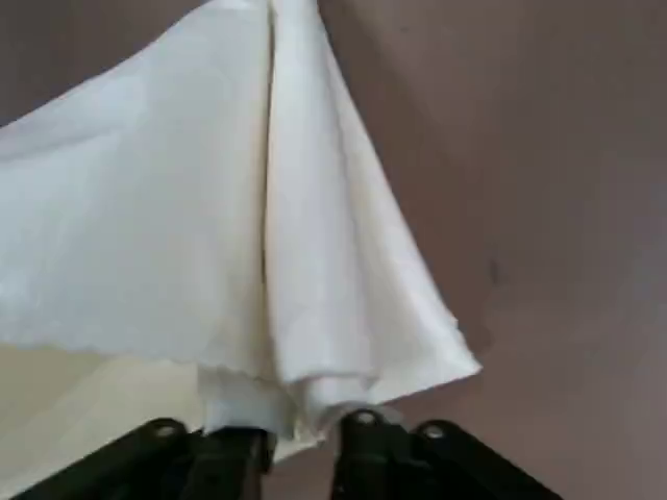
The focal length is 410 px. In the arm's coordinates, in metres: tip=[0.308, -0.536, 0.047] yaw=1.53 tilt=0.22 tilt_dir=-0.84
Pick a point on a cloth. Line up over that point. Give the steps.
Cloth: pixel (202, 219)
Where the gripper would land: (313, 386)
Offset right in the picture ≈ -0.035 m
Offset up in the picture ≈ 0.067 m
Picture right, in the arm's axes = (cos(yaw), sin(yaw)) = (cos(1.53), sin(1.53)) = (0.041, 0.999)
Picture up, in the arm's axes = (-sin(yaw), cos(yaw)) = (-0.999, 0.041)
Move = offset right · picture right + offset up · picture up = -0.035 · (0.041, 0.999) + 0.067 · (-0.999, 0.041) = (-0.068, -0.032) m
Target = tip + move = (0.308, -0.536) + (-0.068, -0.032) = (0.240, -0.568) m
Distance to move = √((-0.068)² + (-0.032)²) = 0.075 m
Lined up before moving (within 0.02 m)? 0.075 ≥ 0.02, so no
